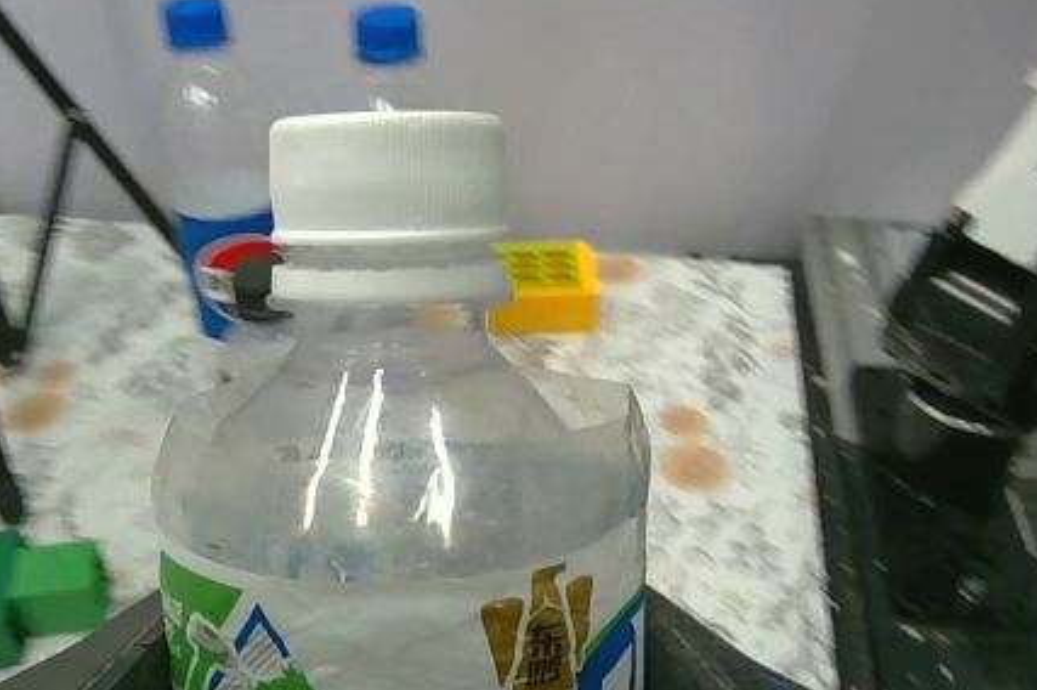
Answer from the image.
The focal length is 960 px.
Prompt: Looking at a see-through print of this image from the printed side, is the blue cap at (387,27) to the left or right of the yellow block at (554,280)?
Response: left

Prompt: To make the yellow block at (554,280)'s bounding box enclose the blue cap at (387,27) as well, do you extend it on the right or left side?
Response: left

